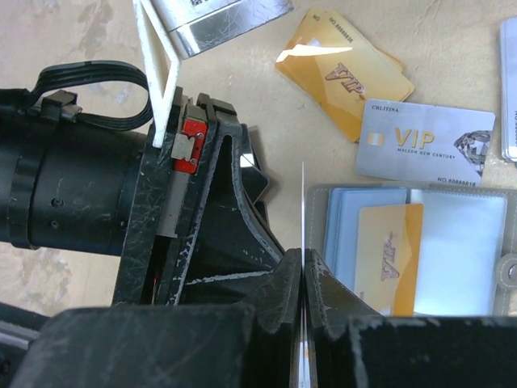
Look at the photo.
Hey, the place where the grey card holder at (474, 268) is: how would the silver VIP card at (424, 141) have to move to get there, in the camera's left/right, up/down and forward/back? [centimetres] 3.5 centimeters to the right, 8.8 centimeters down and 0.0 centimeters back
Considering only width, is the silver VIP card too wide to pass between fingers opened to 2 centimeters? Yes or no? yes
